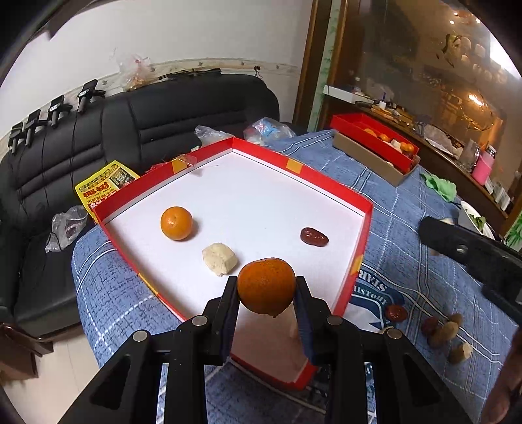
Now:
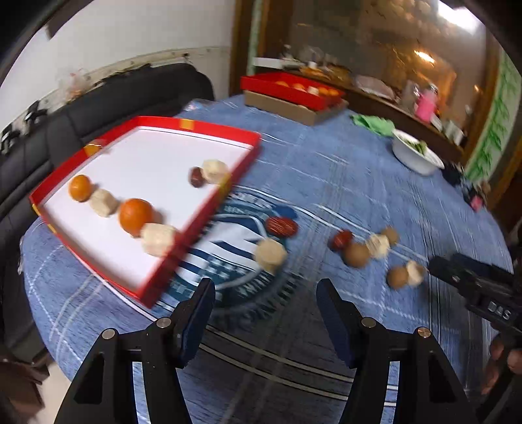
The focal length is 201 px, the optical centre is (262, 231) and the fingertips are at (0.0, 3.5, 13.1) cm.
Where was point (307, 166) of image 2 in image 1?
[404, 242]
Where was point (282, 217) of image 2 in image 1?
[395, 303]
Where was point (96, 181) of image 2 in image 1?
[195, 217]
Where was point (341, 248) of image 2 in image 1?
[431, 333]
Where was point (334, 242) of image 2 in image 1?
[425, 327]
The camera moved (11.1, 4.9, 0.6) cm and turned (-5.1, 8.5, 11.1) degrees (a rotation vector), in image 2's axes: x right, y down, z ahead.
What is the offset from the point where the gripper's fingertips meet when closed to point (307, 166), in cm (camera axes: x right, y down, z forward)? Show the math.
Same point in image 1: (404, 242)
Lens distortion: too large to triangulate
Depth by eye ~ 27.8 cm
Right of the camera ~ 6.6 cm
Down from the camera ~ -9.6 cm
Offset = (right, down, depth) - fingertips = (6.6, -9.6, 27.8) - (0.0, 3.5, 13.1) = (6.6, -13.1, 14.7) cm
Between the fingers? no
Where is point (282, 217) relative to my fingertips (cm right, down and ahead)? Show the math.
Same point in image 1: (395, 303)
Lens distortion: too large to triangulate
Depth by eye ~ 18.7 cm
Right of the camera = (x - centre x) * depth / focal length = (282 - 262) * 18.7 / 201 = 1.9 cm
Down from the camera = (y - centre y) * depth / focal length = (217 - 231) * 18.7 / 201 = -1.3 cm
Offset = (right, down, depth) - fingertips = (1.9, -1.3, 18.7) - (0.0, 3.5, 13.1) = (1.9, -4.8, 5.6) cm
Between the fingers? no
